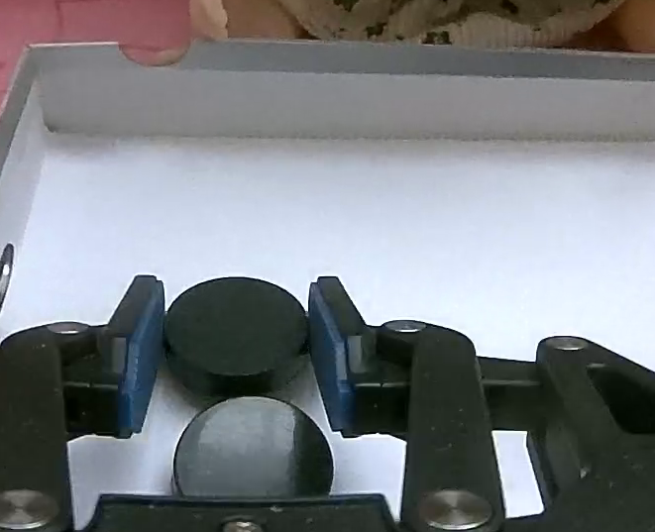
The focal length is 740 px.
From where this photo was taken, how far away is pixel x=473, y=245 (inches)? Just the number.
8.1
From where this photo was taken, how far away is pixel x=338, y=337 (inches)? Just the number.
4.8
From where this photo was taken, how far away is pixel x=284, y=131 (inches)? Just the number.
8.6
